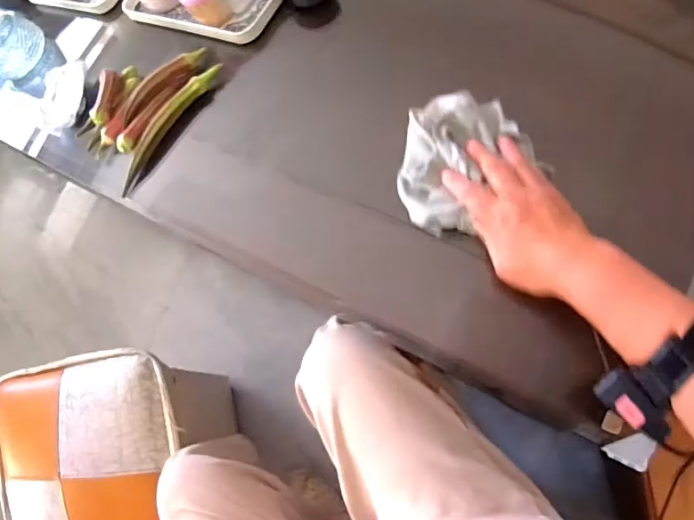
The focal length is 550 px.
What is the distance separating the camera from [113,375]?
707 millimetres

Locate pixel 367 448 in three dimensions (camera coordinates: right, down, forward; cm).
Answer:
(1.9, 18.5, 51.8)

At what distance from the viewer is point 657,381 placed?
363 millimetres

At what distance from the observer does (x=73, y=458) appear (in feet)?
2.201

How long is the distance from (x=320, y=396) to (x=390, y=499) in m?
0.128

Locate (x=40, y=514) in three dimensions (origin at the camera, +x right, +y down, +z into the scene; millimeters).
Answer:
(-472, 375, 673)

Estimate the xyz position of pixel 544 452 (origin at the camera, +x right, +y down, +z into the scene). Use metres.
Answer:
(0.345, 0.334, 0.873)

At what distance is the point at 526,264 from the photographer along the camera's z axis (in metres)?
0.441

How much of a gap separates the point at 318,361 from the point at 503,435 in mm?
494

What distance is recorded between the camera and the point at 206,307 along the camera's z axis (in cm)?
109.2

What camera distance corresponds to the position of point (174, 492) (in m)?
0.584

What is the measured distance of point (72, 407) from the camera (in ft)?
2.286

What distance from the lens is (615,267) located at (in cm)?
39.7

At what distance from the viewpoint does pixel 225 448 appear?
83.5 centimetres
